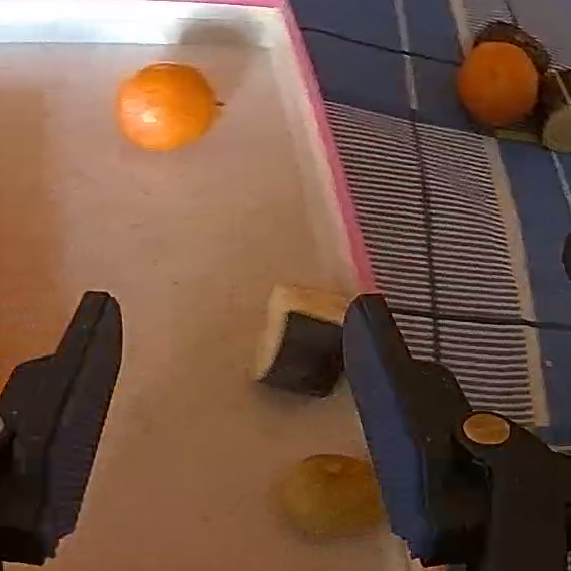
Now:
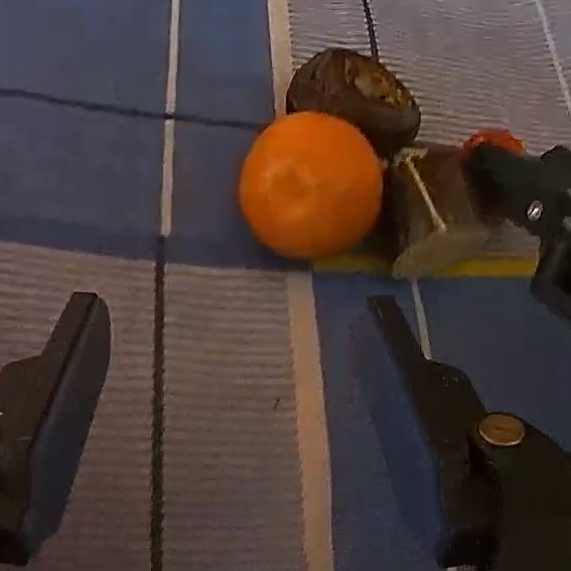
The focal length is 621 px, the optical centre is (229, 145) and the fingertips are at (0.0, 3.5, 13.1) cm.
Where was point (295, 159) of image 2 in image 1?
[493, 63]
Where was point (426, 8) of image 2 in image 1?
[547, 13]
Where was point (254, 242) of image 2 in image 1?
[465, 117]
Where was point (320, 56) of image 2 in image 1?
[491, 25]
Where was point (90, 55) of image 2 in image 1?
[351, 17]
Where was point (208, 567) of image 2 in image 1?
[460, 278]
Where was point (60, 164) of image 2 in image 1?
[346, 68]
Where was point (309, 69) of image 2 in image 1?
[487, 31]
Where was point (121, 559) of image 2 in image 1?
[409, 267]
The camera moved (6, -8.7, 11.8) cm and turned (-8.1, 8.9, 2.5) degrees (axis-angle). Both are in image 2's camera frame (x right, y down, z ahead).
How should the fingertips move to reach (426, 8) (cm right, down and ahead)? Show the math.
Match in image 1: (547, 13)
Lens distortion: too large to triangulate
Estimated depth ≈ 25.2 cm
Right of the camera ≈ 8.4 cm
Down from the camera ≈ -5.9 cm
From the fingertips = (right, down, depth) - fingertips = (8.4, -5.9, 25.2) - (0.0, 3.5, 13.1) = (8.4, -9.4, 12.1) cm
Between the fingers? no
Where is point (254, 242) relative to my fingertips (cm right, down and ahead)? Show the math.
Match in image 1: (465, 117)
Lens distortion: large, but it mostly cancels out here
Corrected for the turn = (465, 117) rotated by (8.1, -8.9, -2.5) degrees = (360, 23)
Parallax in y = 23 - 242 = -219 px
Pixels from centre = 23 - 145 = -122 px
Depth = (focal length * move down - pixels from centre * move ahead) / parallax = (621 * (-8.7) - (-122) * 11.8) / (-219) = (-5402.7 - (-1439.6)) / (-219) = -3963.1 / (-219) = 18.1 cm
Right of the camera = (x - centre x) * depth / focal length = (254 - 229) * 18.1 / 621 = 0.7 cm
Down from the camera = (y - centre y) * depth / focal length = (242 - 145) * 18.1 / 621 = 2.8 cm
From the fingertips = (right, down, depth) - fingertips = (0.7, 2.8, 18.1) - (0.0, 3.5, 13.1) = (0.7, -0.7, 5.0) cm
Between the fingers? no
